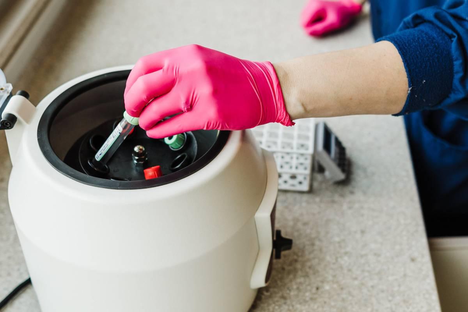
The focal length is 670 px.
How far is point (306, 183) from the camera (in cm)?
82.5
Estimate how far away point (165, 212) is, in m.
0.566
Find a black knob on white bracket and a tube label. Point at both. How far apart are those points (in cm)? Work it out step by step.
Black knob on white bracket: pixel (280, 244), depth ≈ 69.3 cm
Tube label: pixel (108, 142), depth ≈ 63.7 cm
Gap across the image ≈ 19.8 cm
Depth gap = 69.3 - 63.7 = 5.6 cm
Distance = √(gap across the image² + depth gap²) = √(19.8² + 5.6²) = 20.6 cm
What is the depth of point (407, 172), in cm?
85.5
